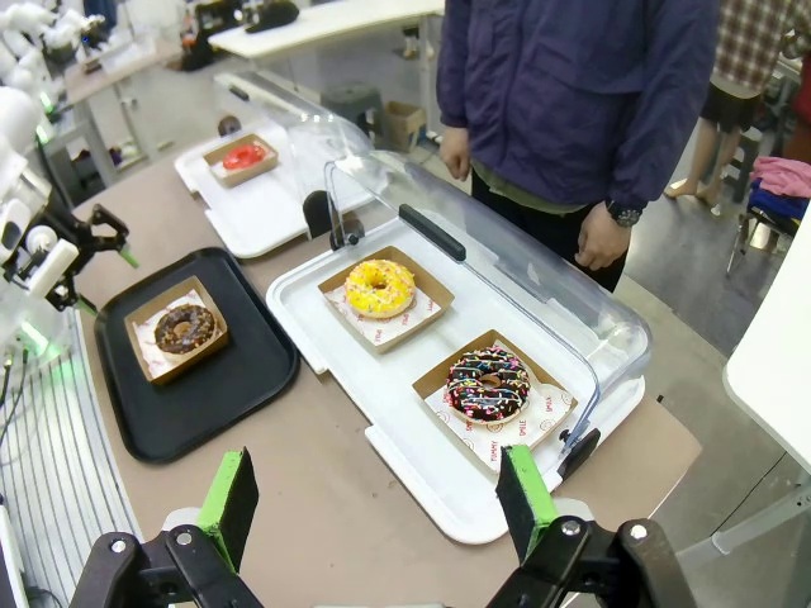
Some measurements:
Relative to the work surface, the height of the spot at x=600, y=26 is 33 cm.
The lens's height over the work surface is 47 cm.
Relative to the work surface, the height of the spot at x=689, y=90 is 28 cm.
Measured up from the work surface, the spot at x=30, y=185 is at 30 cm.
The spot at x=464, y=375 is 4 cm above the work surface.
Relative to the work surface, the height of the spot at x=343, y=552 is 0 cm.
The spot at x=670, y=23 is 36 cm above the work surface.
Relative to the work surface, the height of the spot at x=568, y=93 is 22 cm.
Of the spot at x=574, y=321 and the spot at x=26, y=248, the spot at x=26, y=248 is higher.
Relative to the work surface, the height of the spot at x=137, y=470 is 0 cm.
